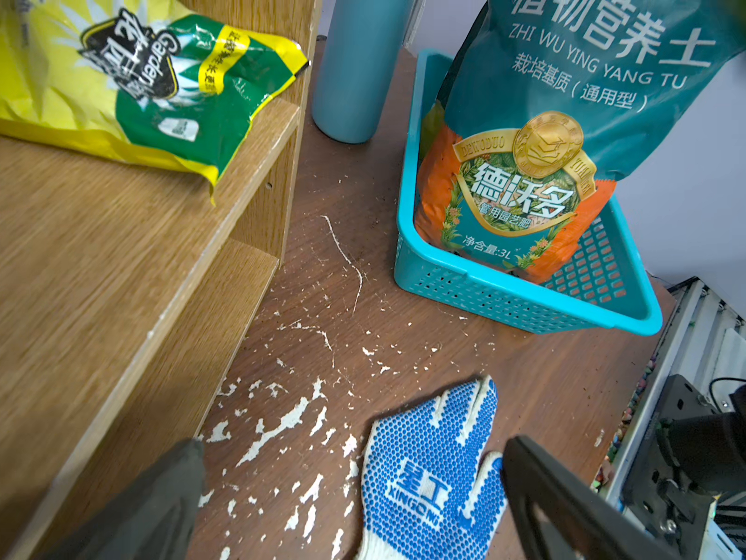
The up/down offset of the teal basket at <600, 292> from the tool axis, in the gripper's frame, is 81 mm down.
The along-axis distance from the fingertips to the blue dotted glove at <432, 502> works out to 86 mm.
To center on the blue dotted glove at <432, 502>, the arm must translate right.
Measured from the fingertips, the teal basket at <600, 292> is 368 mm away.
